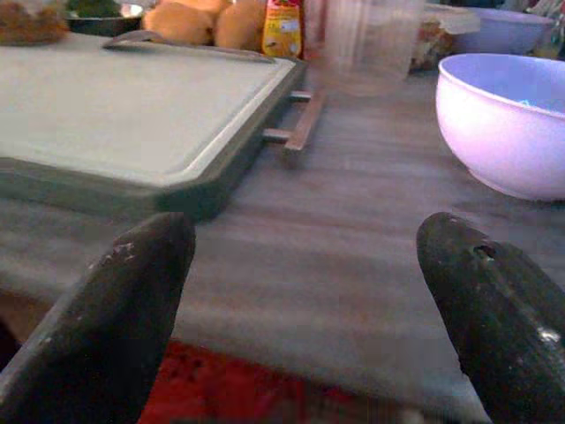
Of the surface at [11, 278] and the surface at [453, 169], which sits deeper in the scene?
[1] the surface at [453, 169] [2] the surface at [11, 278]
1
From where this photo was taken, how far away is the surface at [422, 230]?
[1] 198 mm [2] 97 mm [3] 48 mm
2
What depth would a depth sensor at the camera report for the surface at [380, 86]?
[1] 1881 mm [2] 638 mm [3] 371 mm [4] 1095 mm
3
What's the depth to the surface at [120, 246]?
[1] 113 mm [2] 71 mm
2
